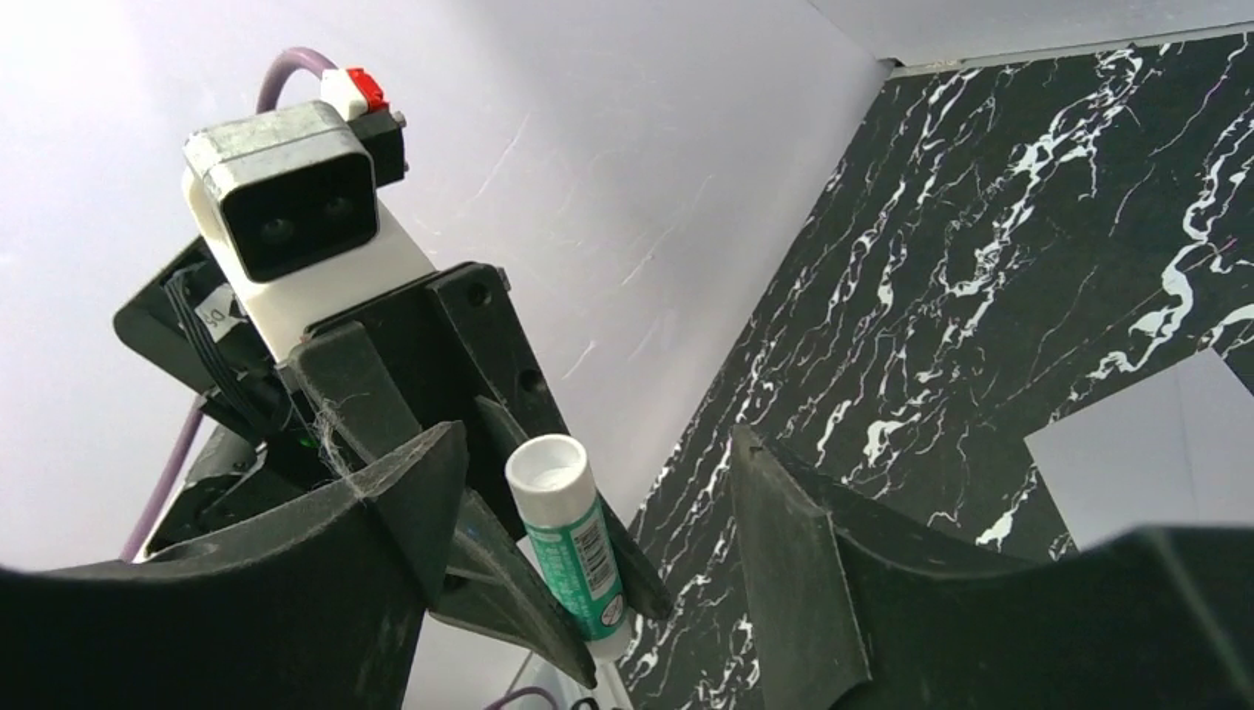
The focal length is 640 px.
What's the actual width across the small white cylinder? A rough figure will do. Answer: Approx. 2cm.
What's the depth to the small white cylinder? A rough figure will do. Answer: Approx. 15cm.
